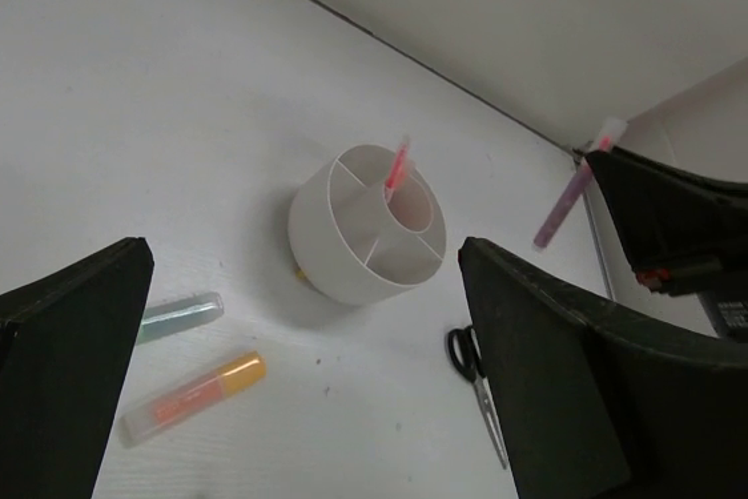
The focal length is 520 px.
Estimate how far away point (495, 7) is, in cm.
75.2
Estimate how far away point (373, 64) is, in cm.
74.9
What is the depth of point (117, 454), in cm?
36.7
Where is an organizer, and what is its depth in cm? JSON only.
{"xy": [349, 257], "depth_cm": 45.0}
